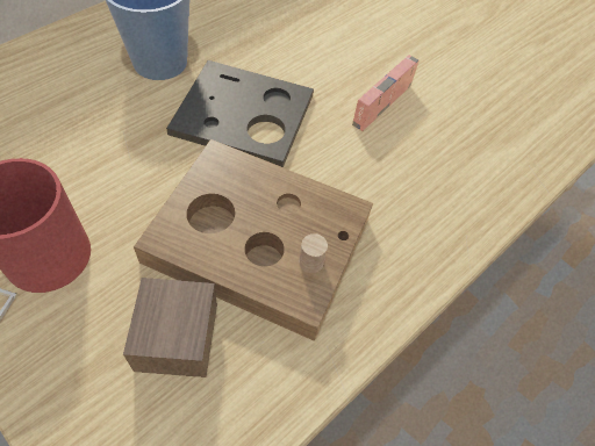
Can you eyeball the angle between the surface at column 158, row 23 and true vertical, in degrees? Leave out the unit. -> 8
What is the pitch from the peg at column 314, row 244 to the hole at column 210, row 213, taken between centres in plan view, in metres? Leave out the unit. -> 0.099
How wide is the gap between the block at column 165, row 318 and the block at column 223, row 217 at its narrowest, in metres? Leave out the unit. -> 0.006
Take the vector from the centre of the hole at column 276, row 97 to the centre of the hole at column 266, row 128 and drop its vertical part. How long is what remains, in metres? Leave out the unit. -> 0.047
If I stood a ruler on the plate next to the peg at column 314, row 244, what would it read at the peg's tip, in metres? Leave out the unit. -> 0.029
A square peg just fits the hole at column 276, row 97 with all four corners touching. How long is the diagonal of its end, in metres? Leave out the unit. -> 0.030
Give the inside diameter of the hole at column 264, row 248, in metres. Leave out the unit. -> 0.034
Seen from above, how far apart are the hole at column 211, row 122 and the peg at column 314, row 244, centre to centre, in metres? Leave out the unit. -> 0.197
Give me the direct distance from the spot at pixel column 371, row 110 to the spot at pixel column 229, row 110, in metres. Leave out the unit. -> 0.149
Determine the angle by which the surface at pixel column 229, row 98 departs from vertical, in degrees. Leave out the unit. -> 90
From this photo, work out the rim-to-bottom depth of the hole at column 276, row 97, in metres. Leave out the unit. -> 0.006
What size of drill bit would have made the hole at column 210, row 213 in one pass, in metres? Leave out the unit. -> 0.042
